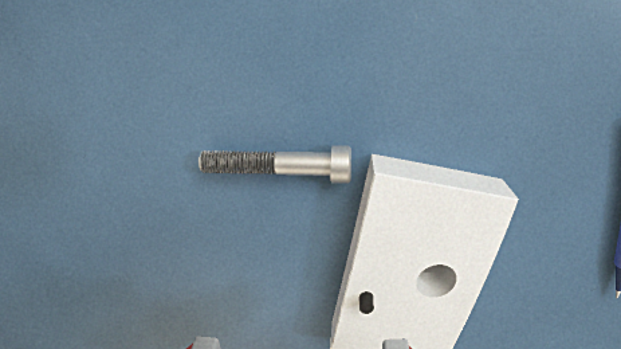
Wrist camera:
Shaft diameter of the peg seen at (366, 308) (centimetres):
0.5 cm
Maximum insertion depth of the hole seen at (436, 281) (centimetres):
1.6 cm
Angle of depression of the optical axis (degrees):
67 deg
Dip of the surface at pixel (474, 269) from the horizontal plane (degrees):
0 deg
